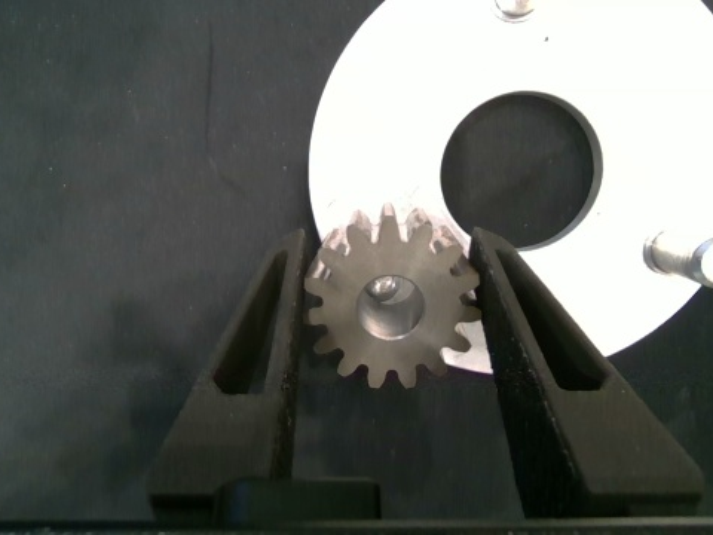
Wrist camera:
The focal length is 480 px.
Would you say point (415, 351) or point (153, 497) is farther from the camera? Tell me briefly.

My answer is point (415, 351).

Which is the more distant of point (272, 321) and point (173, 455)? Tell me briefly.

Point (272, 321) is the farther one.

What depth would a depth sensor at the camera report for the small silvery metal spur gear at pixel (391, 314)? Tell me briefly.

11.7 centimeters from the camera.

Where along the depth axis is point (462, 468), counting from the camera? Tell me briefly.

Somewhere near 18.2 centimeters.

